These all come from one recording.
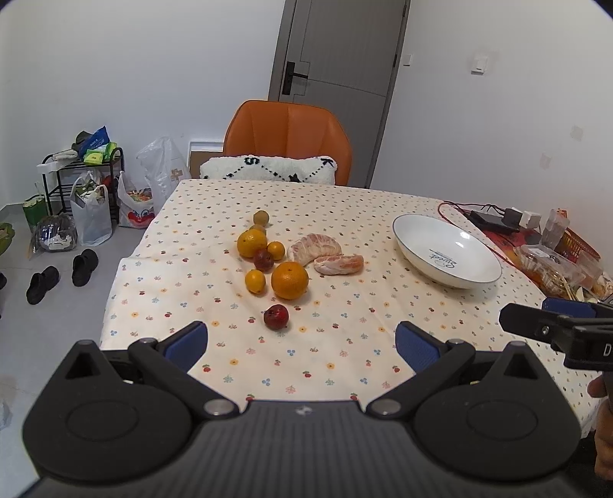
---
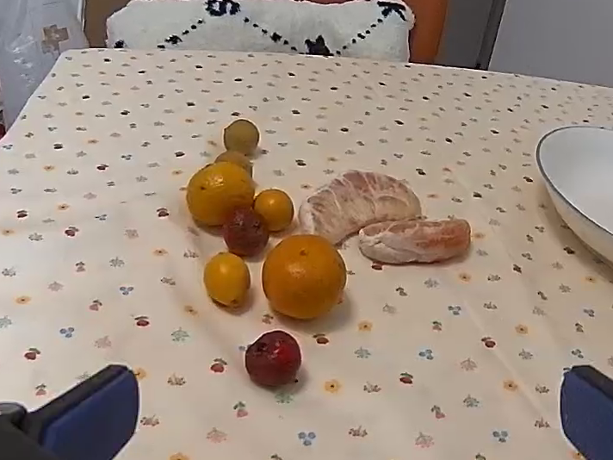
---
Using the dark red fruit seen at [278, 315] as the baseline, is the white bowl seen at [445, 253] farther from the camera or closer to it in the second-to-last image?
farther
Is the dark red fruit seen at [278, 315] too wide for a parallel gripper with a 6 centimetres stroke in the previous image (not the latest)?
Nope.
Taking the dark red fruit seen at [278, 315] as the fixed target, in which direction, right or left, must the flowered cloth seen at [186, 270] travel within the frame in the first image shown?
right
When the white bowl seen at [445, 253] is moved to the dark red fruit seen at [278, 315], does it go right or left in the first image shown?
left
